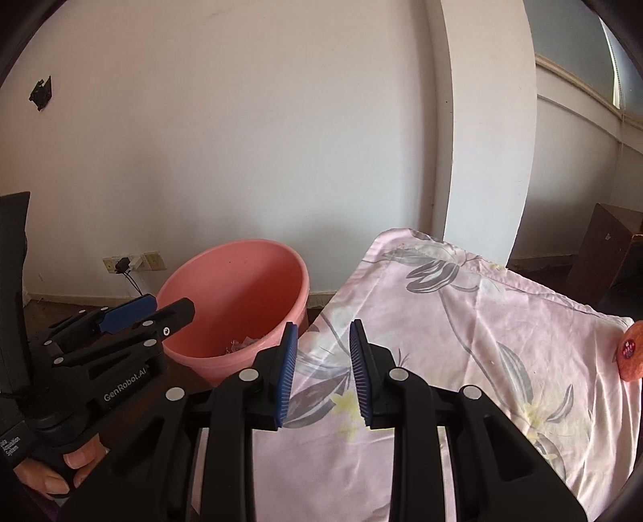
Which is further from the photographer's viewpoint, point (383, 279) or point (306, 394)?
point (383, 279)

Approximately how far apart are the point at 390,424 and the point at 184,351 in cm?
35.2

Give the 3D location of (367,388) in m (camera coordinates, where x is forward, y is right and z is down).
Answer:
(0.076, 0.015, 0.042)

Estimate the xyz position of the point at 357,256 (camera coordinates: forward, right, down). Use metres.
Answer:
(0.808, 0.113, -0.027)

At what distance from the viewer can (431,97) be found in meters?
0.484

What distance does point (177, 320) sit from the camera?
0.137 m

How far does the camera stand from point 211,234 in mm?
766

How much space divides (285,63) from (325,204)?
41.6 cm

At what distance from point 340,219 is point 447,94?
0.465 m

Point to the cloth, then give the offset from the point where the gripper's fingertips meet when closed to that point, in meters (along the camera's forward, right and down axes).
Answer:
[462, 341], offset (0.105, 0.154, 0.049)

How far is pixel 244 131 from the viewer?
56.6 centimetres

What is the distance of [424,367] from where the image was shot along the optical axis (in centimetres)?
22.0

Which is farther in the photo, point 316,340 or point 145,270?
point 145,270

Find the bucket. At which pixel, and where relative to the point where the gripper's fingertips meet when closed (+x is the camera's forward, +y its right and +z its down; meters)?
[237,309], offset (0.303, -0.158, 0.046)

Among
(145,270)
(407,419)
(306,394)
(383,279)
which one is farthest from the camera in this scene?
(145,270)

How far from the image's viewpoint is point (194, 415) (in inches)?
2.45

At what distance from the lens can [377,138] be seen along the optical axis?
0.572 m

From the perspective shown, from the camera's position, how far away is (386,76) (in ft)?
1.524

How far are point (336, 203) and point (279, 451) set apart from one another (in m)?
0.631
